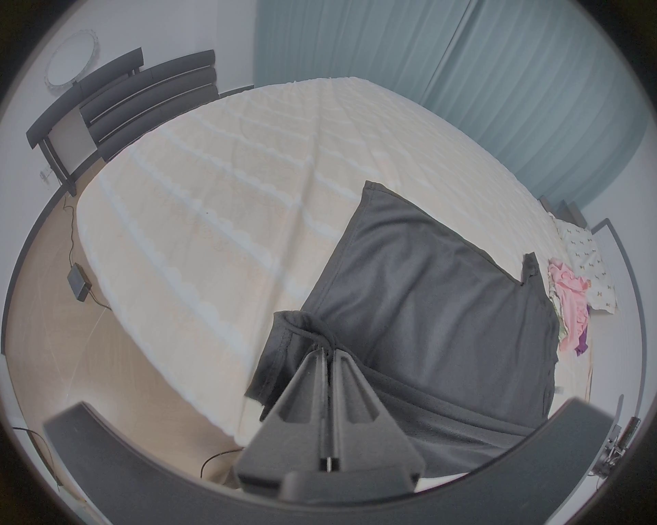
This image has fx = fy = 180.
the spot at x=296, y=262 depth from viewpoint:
18 cm
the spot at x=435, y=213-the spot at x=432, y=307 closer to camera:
the spot at x=432, y=307
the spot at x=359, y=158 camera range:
29 cm
